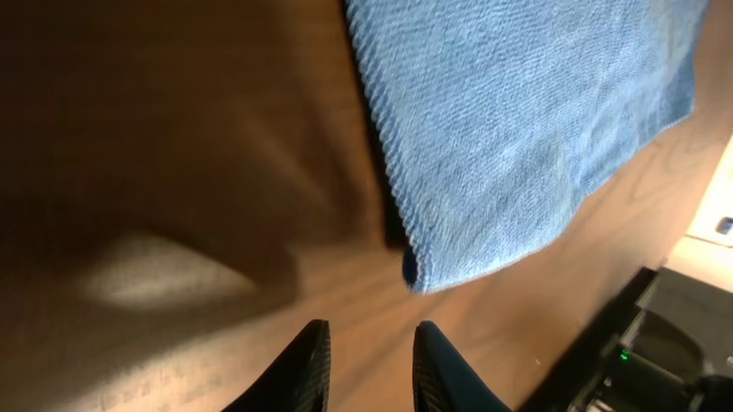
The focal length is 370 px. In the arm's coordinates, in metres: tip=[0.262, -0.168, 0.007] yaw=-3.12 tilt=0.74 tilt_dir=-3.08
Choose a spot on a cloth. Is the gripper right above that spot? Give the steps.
Cloth: pixel (522, 89)
Where the gripper would land: (319, 299)
Gap right in the picture ≈ 0.088 m
Gap up in the picture ≈ 0.054 m
Picture right, in the arm's axes = (cos(yaw), sin(yaw)) = (cos(-3.12), sin(-3.12)) = (-1.000, -0.022)
Picture up, in the arm's axes = (-sin(yaw), cos(yaw)) = (0.022, -1.000)
Move = gap right * picture right + gap up * picture up = 0.088 * (-1.000, -0.022) + 0.054 * (0.022, -1.000) = (-0.087, -0.056) m
Goal = tip + move = (0.262, -0.168) + (-0.087, -0.056) = (0.175, -0.224) m
Length of the move = sqrt((-0.087)^2 + (-0.056)^2) = 0.103 m
Lined up (within 0.02 m)? 0.103 >= 0.02, so no
